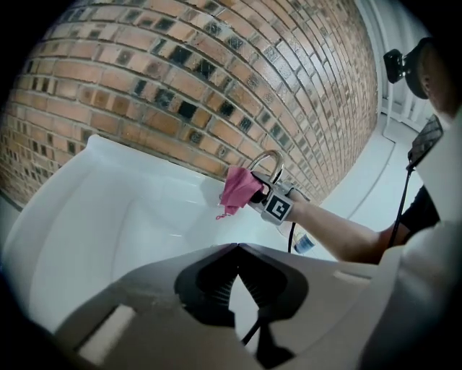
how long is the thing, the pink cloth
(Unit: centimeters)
13.2
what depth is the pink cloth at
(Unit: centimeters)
31.2
